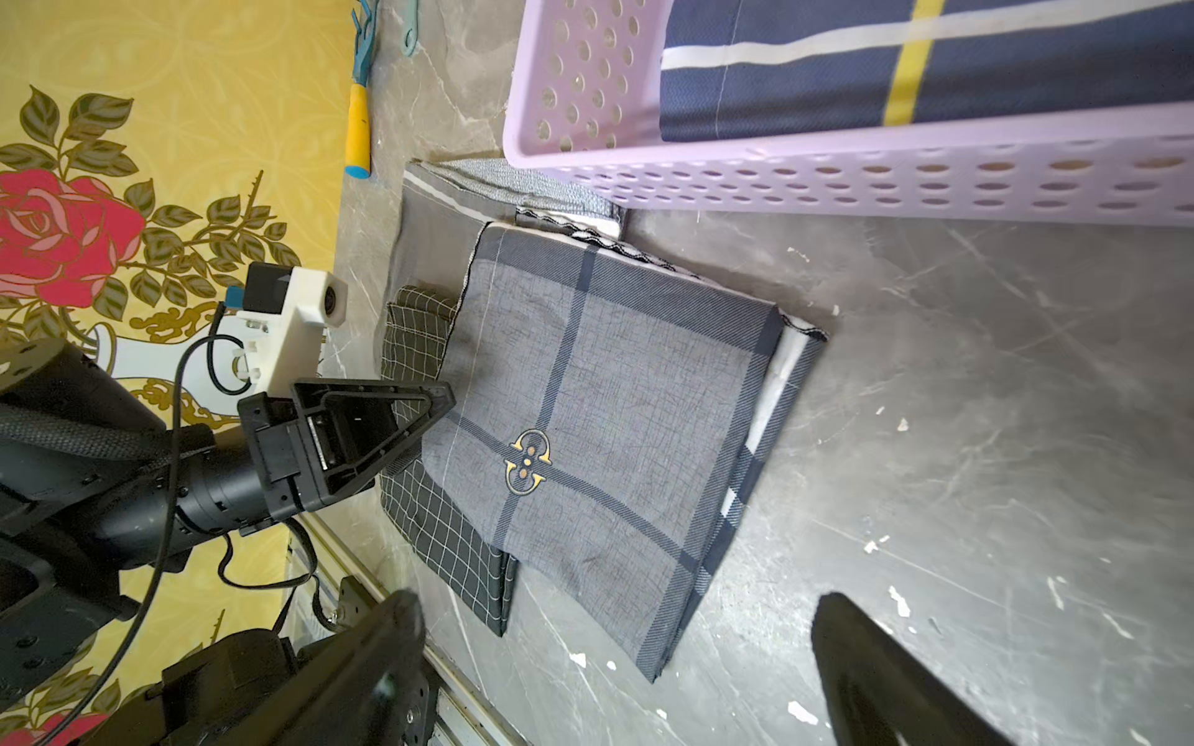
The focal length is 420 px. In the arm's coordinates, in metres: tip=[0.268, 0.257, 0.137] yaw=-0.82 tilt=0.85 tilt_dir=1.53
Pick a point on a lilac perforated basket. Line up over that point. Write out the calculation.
Lilac perforated basket: at (1071, 166)
Spot straight below the gripper: (785, 514)
Error right in the image ~ 0.091 m
Error up in the image ~ 0.104 m
Image right, in the arm's axes = (cos(yaw), sin(yaw)) = (cos(-0.82), sin(-0.82)) = (0.682, -0.731)
Image up, in the arm's axes = (-sin(yaw), cos(yaw)) = (0.731, 0.682)
Move = error right * image right + error up * image up = 0.091 * (0.682, -0.731) + 0.104 * (0.731, 0.682) = (0.138, 0.004) m
Goal = tip + move = (0.268, 0.257) + (0.138, 0.004) = (0.406, 0.261) m
Distance to move = sqrt(0.138**2 + 0.004**2) = 0.138 m
Lined up to begin with (within 0.02 m)? 0.138 >= 0.02, so no
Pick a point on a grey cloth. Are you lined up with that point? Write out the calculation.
Grey cloth: at (607, 361)
Spot straight below the gripper: (785, 514)
Error right in the image ~ -0.093 m
Error up in the image ~ 0.073 m
Image right, in the arm's axes = (cos(yaw), sin(yaw)) = (cos(-0.82), sin(-0.82)) = (0.682, -0.731)
Image up, in the arm's axes = (-sin(yaw), cos(yaw)) = (0.731, 0.682)
Move = error right * image right + error up * image up = -0.093 * (0.682, -0.731) + 0.073 * (0.731, 0.682) = (-0.010, 0.118) m
Goal = tip + move = (0.268, 0.257) + (-0.010, 0.118) = (0.258, 0.375) m
Distance to move = sqrt((-0.010)**2 + 0.118**2) = 0.118 m
Lined up (within 0.02 m)? 0.118 >= 0.02, so no
